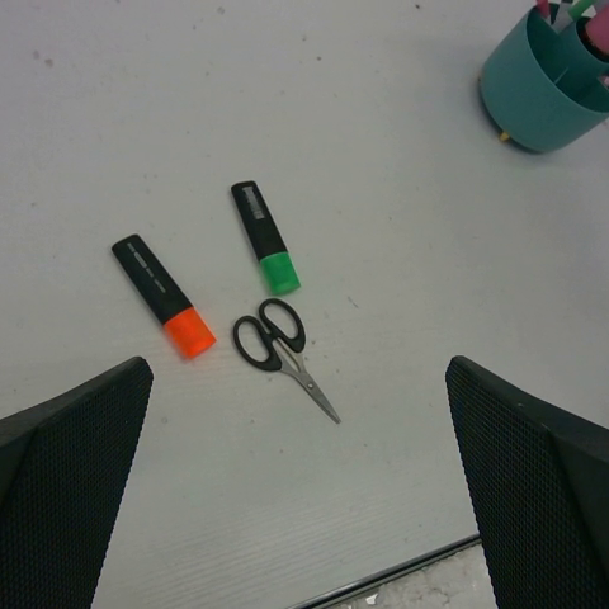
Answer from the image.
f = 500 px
To back off from the orange highlighter near (161, 292), should the gripper head left or right in the camera's view?
(A) left
(B) right
B
Suppose each object is pasted where the other one was. Is the orange highlighter near (161, 292) now to the right or left of the green highlighter near (270, 253)?
(A) left
(B) right
B
